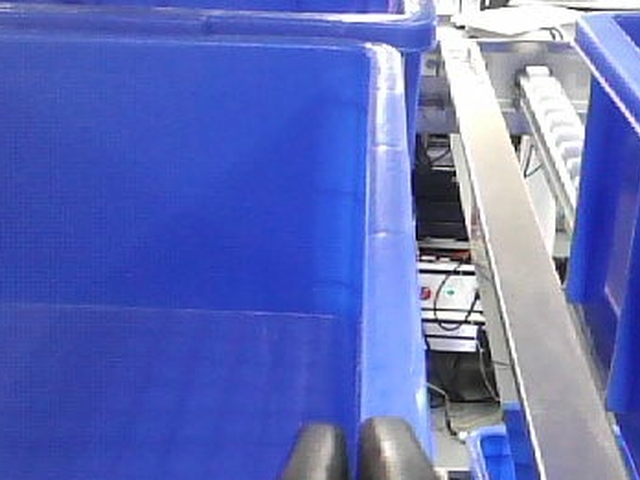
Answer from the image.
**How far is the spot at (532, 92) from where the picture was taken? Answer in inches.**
roughly 36.9 in

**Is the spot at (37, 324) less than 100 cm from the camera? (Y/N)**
Y

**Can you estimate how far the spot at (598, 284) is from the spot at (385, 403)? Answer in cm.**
roughly 31.4 cm

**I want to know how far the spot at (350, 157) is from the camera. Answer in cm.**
roughly 46.6 cm

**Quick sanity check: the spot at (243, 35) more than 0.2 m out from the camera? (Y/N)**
Y

